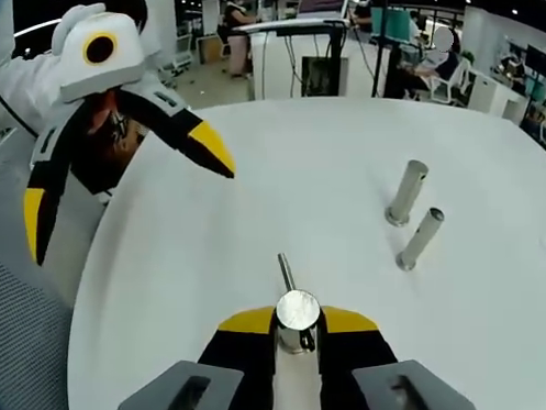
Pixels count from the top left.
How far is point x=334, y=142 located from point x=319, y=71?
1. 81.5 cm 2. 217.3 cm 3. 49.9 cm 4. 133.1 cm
2.

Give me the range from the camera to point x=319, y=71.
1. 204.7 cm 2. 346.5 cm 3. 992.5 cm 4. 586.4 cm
1.

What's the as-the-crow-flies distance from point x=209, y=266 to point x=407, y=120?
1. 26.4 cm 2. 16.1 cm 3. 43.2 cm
3.

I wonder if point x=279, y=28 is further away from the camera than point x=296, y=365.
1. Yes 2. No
1.

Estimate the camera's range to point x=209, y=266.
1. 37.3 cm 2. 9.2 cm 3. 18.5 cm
3.

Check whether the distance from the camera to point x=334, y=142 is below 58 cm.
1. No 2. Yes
2.

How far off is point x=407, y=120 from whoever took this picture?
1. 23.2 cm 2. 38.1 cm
2.

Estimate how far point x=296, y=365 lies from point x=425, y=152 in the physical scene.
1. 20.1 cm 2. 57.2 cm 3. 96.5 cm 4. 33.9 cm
4.

